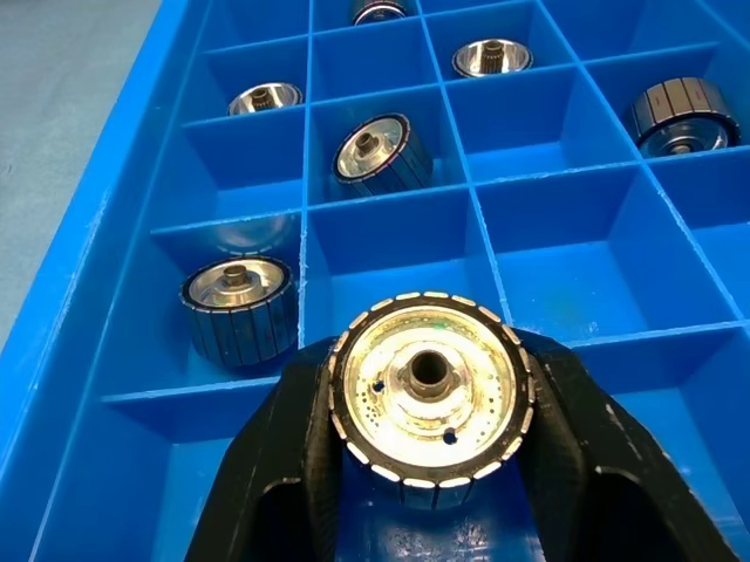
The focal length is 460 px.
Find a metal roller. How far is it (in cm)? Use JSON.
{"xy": [240, 301], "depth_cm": 12.5}
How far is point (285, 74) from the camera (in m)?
0.196
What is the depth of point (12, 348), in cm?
9.2
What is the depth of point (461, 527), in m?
0.100
